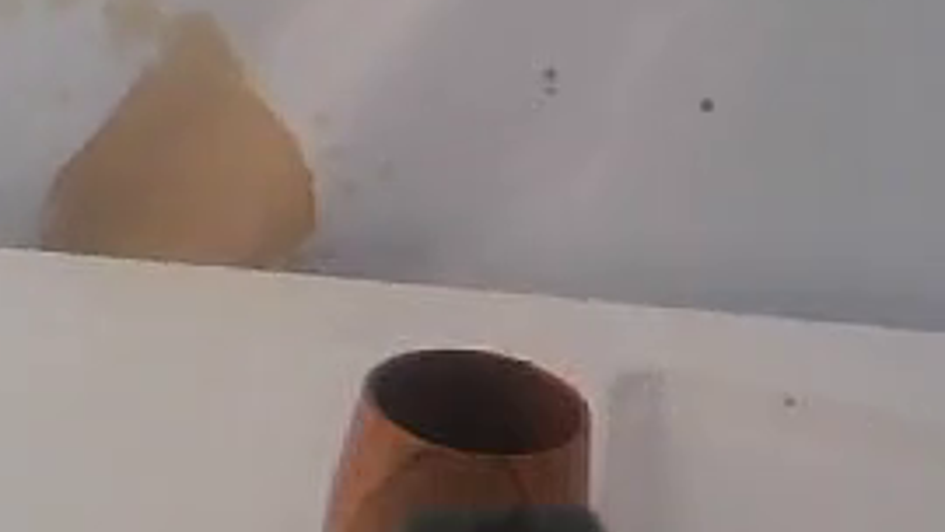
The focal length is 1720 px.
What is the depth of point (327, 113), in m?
0.63
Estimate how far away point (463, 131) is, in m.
0.64
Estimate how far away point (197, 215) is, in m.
0.64
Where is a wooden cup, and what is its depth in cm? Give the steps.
Location: (418, 435)
Endpoints: (332, 505), (575, 389)
Span in pixels = √((575 - 332)² + (505 - 389)²) = 269 px
Actual span ≈ 7.0 cm
Depth = focal length × actual span / span in pixels = 1720 × 7.0 / 269 = 44.8 cm
